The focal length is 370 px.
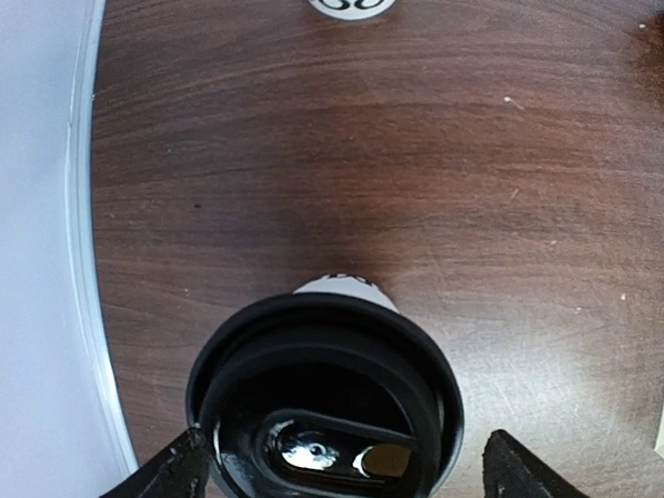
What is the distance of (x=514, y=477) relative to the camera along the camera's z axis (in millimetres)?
70

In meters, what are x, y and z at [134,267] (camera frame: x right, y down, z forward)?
(-0.132, 0.012, 0.227)

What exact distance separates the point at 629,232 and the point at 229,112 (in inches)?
10.58

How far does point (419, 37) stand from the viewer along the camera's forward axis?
19.5 centimetres

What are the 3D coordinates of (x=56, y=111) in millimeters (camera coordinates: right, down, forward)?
(-212, -106, 221)

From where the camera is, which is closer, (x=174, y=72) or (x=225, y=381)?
(x=225, y=381)

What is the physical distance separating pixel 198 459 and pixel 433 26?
0.788ft

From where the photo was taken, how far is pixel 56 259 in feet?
0.759

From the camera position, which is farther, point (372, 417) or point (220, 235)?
point (220, 235)

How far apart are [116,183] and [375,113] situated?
0.175m

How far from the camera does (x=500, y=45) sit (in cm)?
19.0

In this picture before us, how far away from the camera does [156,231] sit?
8.78 inches

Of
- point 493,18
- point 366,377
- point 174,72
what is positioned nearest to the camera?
point 366,377

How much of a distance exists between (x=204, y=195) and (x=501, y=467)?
205mm

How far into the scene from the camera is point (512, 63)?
0.191 metres

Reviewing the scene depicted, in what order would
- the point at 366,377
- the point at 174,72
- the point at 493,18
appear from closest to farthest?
the point at 366,377, the point at 493,18, the point at 174,72

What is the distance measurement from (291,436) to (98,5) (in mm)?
321

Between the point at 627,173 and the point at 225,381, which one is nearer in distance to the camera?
the point at 225,381

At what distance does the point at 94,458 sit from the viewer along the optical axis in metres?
0.249

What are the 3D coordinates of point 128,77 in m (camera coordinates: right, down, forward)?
(-0.141, -0.119, 0.214)

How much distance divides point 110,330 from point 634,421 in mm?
410

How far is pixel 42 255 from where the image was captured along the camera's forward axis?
222 mm

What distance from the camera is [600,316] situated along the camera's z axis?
0.202 metres
